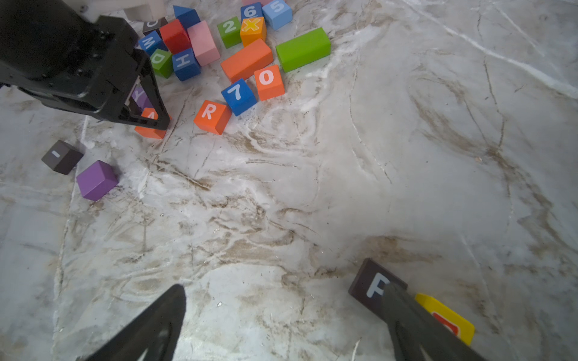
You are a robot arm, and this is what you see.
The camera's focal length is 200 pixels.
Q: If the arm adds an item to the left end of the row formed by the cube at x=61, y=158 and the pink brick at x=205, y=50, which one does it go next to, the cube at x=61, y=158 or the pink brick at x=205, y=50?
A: The cube.
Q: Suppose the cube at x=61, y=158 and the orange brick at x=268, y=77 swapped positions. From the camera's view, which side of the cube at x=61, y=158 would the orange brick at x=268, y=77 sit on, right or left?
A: Left.
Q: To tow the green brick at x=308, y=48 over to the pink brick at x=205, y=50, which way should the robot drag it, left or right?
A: Left.
